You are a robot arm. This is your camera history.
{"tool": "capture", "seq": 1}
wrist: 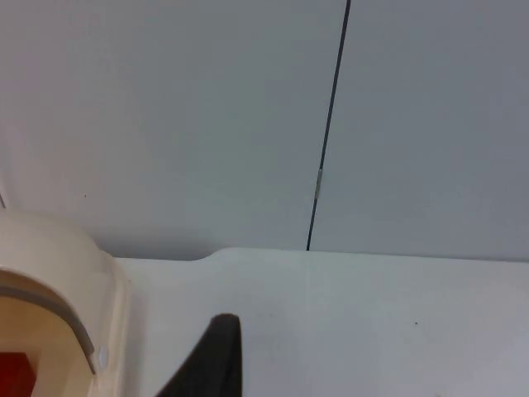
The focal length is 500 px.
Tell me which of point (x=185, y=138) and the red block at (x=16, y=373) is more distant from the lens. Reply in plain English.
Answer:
Ranking point (x=185, y=138) and the red block at (x=16, y=373) by depth, the farther comes out as point (x=185, y=138).
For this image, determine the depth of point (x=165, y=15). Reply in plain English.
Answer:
The range from the camera to point (x=165, y=15) is 47 cm.
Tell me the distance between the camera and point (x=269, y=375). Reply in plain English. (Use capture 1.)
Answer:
The z-distance from the camera to point (x=269, y=375) is 55 cm.
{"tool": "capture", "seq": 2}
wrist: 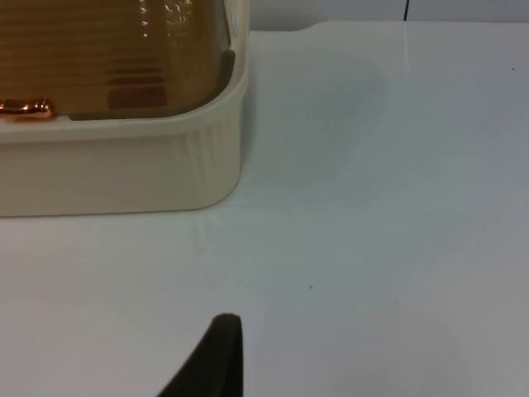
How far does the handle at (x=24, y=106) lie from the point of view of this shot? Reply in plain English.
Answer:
The depth of the handle at (x=24, y=106) is 39 cm.
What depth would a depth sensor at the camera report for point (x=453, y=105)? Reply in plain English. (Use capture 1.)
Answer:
The camera sees point (x=453, y=105) at a depth of 53 cm.
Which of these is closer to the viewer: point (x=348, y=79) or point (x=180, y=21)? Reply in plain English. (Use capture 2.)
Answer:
Measured from the camera, the closer of point (x=348, y=79) and point (x=180, y=21) is point (x=180, y=21).
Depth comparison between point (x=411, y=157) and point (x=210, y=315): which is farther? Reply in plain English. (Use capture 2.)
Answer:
Ranking point (x=411, y=157) and point (x=210, y=315) by depth, the farther comes out as point (x=411, y=157).
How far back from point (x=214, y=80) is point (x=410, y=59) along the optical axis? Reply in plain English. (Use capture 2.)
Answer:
Along the optical axis, point (x=410, y=59) lies beyond point (x=214, y=80) by 24 cm.
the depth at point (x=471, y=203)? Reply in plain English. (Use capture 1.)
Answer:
The z-distance from the camera to point (x=471, y=203) is 63 cm.
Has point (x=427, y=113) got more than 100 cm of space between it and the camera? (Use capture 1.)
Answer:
No
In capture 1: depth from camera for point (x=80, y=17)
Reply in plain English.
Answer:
The range from the camera to point (x=80, y=17) is 47 cm.
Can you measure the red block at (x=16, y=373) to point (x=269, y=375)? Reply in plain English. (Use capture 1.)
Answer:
The distance from the red block at (x=16, y=373) to point (x=269, y=375) is 25 cm.
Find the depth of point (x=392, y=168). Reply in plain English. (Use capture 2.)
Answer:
The image puts point (x=392, y=168) at a depth of 53 cm.
